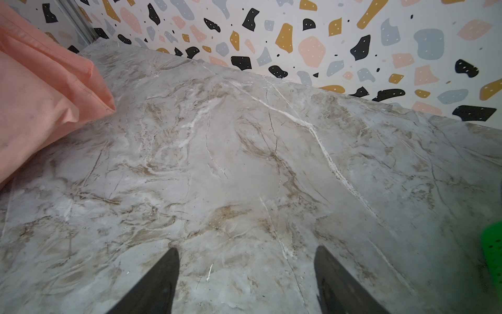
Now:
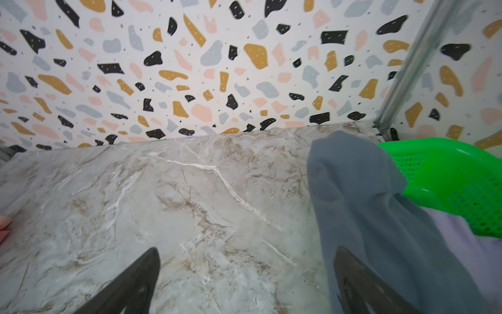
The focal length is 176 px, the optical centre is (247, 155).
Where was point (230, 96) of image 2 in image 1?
[366, 38]
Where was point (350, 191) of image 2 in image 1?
out of view
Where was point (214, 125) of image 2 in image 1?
[316, 75]
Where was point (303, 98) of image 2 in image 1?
[474, 74]
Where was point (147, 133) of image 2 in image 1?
[232, 58]
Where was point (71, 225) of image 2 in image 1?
[144, 128]
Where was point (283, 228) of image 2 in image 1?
[400, 237]
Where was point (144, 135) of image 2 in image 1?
[228, 60]
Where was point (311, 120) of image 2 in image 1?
[457, 112]
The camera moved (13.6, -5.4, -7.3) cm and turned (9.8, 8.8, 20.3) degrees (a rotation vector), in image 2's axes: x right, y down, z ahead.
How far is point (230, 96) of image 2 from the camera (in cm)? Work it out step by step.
Same point in image 1: (366, 38)
Lens distortion: small, but non-square pixels can throw off triangulation
Depth ~ 45.7 cm
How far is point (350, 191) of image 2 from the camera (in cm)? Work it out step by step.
Same point in image 1: out of view, so can't triangulate
Depth ~ 26.3 cm
